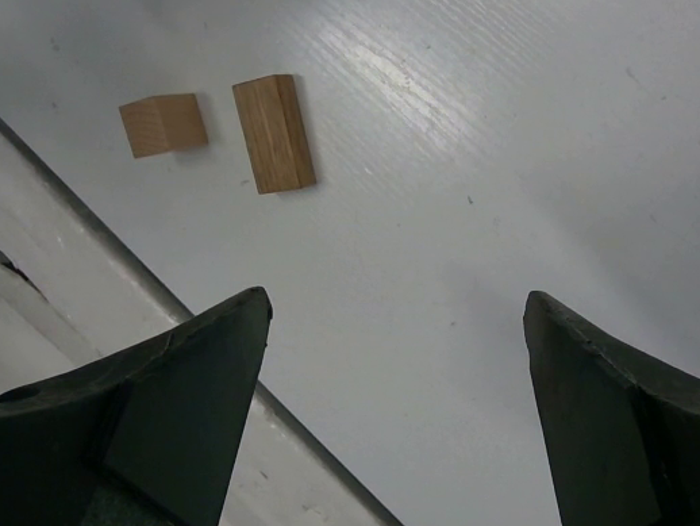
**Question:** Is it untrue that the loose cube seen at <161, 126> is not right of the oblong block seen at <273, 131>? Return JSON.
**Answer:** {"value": "no"}

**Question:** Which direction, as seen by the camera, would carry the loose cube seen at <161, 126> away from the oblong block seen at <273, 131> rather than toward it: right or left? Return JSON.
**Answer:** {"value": "left"}

